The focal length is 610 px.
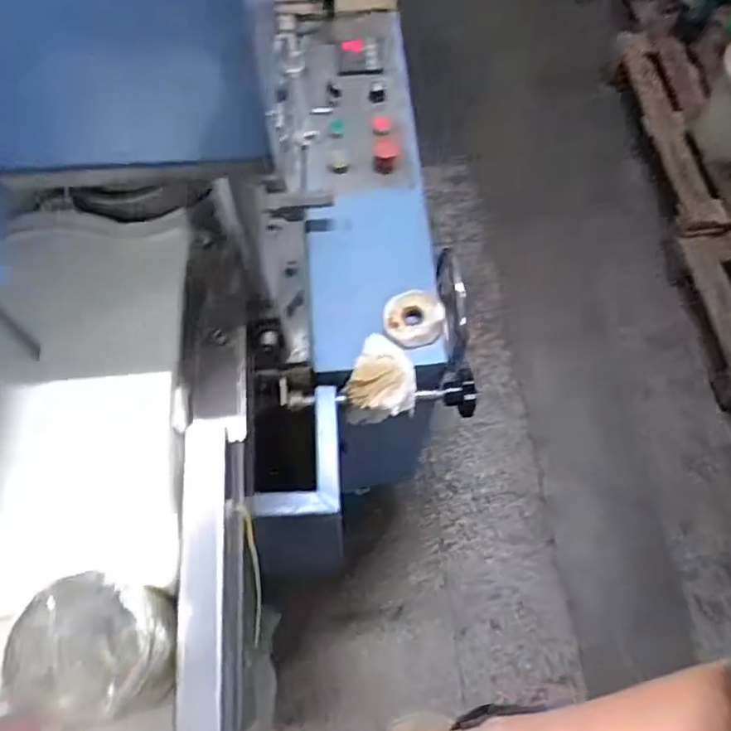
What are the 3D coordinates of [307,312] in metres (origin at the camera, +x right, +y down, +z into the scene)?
(-0.071, -0.066, 0.760)

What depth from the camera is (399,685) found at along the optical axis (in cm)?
123.1

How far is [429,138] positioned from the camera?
67.98 inches

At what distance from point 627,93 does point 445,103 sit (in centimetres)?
84.9

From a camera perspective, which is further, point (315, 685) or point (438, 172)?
point (438, 172)

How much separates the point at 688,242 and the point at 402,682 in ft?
5.05

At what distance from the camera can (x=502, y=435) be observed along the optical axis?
141.9cm

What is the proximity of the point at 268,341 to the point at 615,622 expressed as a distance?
113.9cm

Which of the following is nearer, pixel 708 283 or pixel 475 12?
pixel 475 12

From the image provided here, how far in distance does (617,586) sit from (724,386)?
0.53m

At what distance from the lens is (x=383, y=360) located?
0.71 meters

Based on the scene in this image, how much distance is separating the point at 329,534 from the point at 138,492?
2.827ft

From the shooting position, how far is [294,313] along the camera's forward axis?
2.486 ft

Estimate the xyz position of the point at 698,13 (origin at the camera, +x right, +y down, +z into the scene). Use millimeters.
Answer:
(1126, -1191, 2076)

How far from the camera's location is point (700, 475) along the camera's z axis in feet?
4.86

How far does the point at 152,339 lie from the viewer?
22.60 inches

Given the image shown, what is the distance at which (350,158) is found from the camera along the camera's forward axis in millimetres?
874

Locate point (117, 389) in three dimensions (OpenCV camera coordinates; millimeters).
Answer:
(-198, 19, 490)

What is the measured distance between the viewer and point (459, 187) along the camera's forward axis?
1756 mm

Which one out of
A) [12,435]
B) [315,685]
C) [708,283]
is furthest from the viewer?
[708,283]

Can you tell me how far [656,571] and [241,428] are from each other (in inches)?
41.49

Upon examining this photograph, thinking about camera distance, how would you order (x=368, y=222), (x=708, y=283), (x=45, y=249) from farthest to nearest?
(x=708, y=283), (x=368, y=222), (x=45, y=249)
